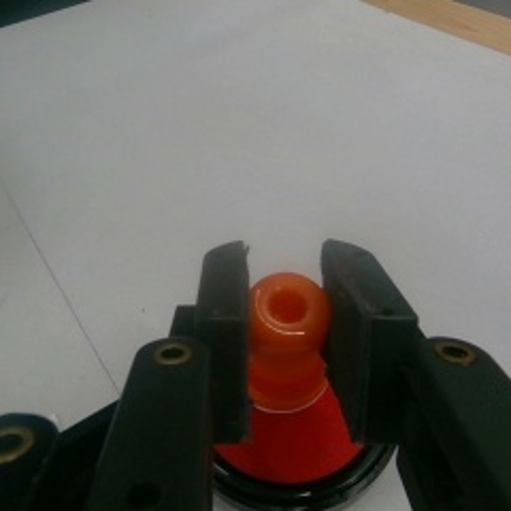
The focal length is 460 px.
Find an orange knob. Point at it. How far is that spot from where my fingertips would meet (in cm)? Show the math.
Where the fingertips would meet: at (280, 282), depth: about 11.2 cm
Orange knob: at (290, 303), depth: about 9.3 cm
Forward = object depth - fingertip depth = 9.3 - 11.2 = -1.9 cm
Right of the fingertips: about 0.0 cm
Down from the fingertips: about 0.3 cm
Total distance = sqrt(forward^2 + right^2 + down^2) = sqrt((-1.9)^2 + 0.0^2 + 0.3^2) = 1.9 cm
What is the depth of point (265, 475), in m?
0.122
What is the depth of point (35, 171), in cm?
24.1
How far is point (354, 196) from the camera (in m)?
0.211
